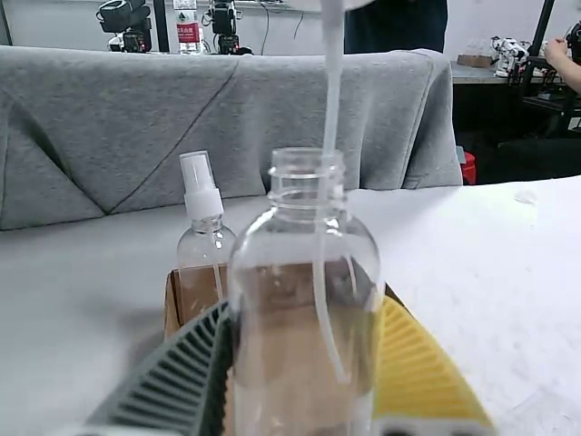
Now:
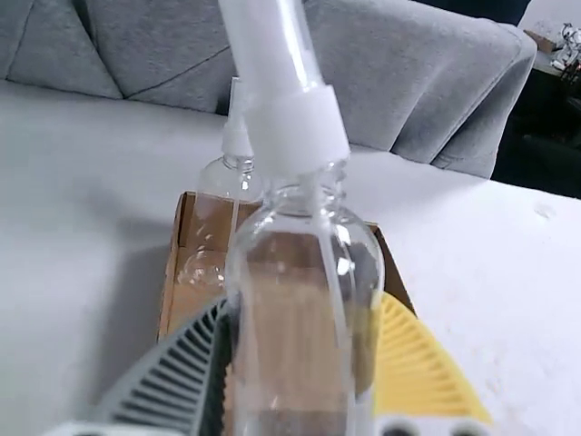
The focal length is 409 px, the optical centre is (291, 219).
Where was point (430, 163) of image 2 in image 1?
[401, 187]
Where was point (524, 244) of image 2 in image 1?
[514, 230]
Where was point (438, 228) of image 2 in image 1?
[425, 240]
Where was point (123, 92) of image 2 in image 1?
[103, 209]
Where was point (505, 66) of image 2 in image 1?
[426, 82]
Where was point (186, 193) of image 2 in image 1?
[173, 272]
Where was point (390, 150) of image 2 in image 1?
[359, 186]
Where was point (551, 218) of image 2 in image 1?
[533, 200]
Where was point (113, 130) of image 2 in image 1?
[102, 244]
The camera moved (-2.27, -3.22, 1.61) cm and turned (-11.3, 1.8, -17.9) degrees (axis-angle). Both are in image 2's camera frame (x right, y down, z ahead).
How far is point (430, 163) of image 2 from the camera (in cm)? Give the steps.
Match in image 1: (401, 187)
Lens distortion: small
Corrected for the turn = (401, 187) rotated by (11.3, -1.8, 17.9) degrees = (408, 140)
Shift in y = 140 − 163 = -23 px
Pixels from centre = 140 − 219 = -79 px
Depth = (focal length × move down − pixels from centre × move ahead) ÷ shift = (409 × (-3.22) − (-79) × 1.61) ÷ (-23) = (-1316.98 − (-127.19)) ÷ (-23) = -1189.79 ÷ (-23) = 51.7 cm
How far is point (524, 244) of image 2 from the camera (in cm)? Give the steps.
Match in image 1: (514, 230)
Lens distortion: small
Corrected for the turn = (514, 230) rotated by (11.3, -1.8, 17.9) degrees = (496, 216)
Shift in x = 496 − 524 = -28 px
Pixels from centre = 496 − 291 = 205 px
Depth = (focal length × move right − pixels from centre × move ahead) ÷ shift = (409 × (-2.27) − 205 × 1.61) ÷ (-28) = (-928.43 − 330.05) ÷ (-28) = -1258.48 ÷ (-28) = 44.9 cm
